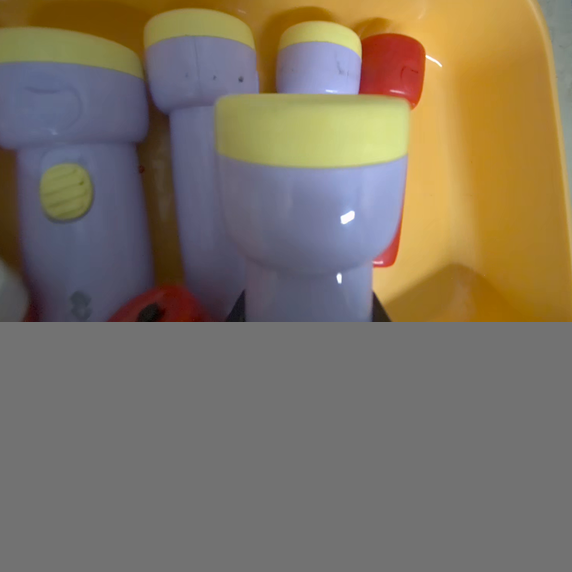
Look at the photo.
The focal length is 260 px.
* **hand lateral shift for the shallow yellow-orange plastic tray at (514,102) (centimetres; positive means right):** 13.6
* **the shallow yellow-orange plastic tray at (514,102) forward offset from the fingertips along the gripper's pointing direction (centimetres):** 10.9
